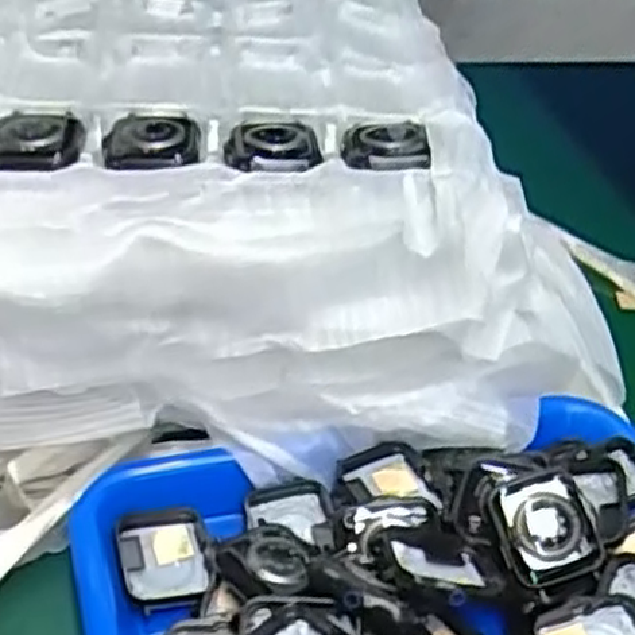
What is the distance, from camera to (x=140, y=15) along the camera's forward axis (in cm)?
49.8

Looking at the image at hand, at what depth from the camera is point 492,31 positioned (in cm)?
148.2

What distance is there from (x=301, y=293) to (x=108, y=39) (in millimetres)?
172

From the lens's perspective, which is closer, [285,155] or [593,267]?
[285,155]

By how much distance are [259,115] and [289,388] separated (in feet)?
0.383

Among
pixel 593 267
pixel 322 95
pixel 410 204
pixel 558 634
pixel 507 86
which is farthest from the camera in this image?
pixel 507 86

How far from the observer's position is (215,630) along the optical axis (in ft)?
1.139

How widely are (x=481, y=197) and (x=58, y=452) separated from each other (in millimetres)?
198

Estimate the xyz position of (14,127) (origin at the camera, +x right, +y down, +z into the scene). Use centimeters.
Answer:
(-12.4, -7.7, 40.7)

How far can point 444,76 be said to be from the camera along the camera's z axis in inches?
17.99

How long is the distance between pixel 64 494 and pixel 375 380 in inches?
5.47

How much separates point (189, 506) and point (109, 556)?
0.134 ft

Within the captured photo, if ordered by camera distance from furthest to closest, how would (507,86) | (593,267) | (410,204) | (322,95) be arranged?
(507,86), (593,267), (322,95), (410,204)

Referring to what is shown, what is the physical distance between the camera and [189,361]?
0.396 m

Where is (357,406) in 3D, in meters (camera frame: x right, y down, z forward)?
(0.017, 0.039, 0.423)

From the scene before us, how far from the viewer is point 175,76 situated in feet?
1.487

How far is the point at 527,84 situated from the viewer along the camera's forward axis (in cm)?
86.9

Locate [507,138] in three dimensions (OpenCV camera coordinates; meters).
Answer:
(0.166, -0.156, 0.893)

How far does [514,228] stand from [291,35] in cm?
16.4

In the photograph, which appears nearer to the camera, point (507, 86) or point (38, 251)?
point (38, 251)

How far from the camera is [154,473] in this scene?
404 mm

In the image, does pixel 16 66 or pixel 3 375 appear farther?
pixel 16 66

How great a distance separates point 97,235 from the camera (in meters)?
0.374
